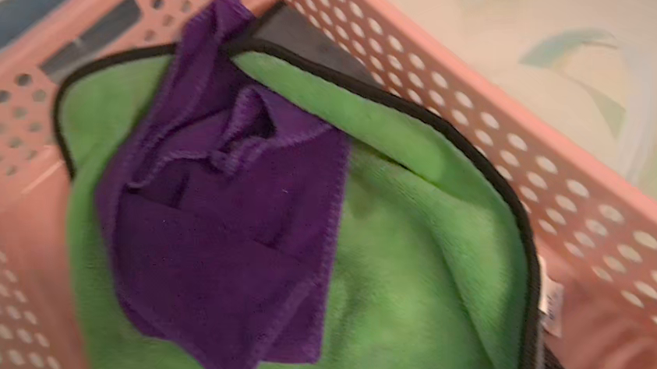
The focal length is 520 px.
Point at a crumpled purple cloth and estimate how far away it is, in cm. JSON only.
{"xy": [233, 229], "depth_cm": 28.8}
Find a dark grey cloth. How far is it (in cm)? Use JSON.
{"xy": [307, 34], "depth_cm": 33.4}
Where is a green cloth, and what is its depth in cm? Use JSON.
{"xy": [354, 334], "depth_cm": 25.9}
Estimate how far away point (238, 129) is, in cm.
31.1
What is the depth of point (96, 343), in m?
0.283
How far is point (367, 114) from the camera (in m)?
0.270
